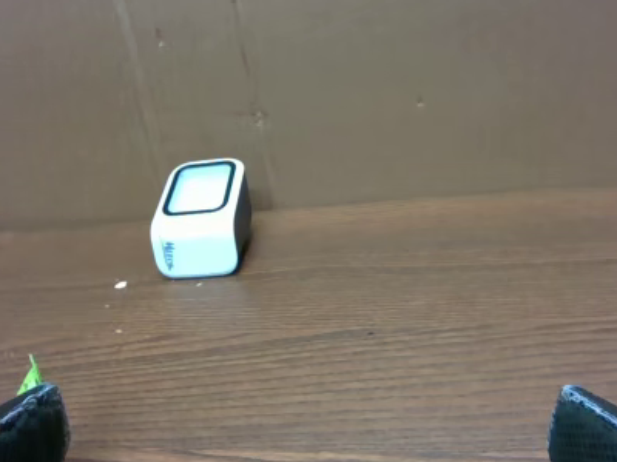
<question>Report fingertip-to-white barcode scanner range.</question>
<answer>42.2 cm</answer>
